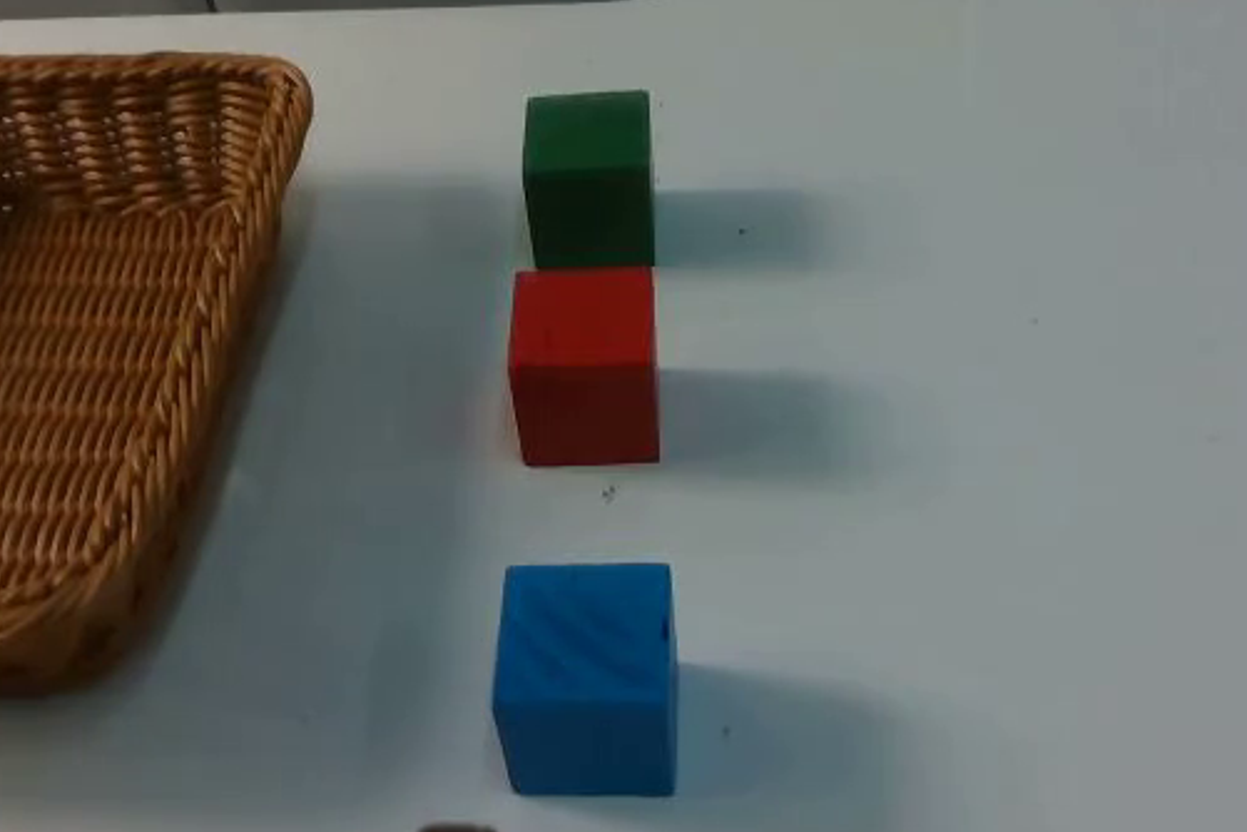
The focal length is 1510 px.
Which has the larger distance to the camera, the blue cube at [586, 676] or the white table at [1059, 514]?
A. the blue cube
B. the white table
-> B. the white table
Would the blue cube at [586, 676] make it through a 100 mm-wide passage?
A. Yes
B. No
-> A. Yes
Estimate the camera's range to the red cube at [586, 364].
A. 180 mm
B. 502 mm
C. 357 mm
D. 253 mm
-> B. 502 mm
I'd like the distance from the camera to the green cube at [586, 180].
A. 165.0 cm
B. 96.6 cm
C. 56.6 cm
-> C. 56.6 cm
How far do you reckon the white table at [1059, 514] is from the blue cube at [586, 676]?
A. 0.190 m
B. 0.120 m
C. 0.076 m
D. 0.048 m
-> A. 0.190 m
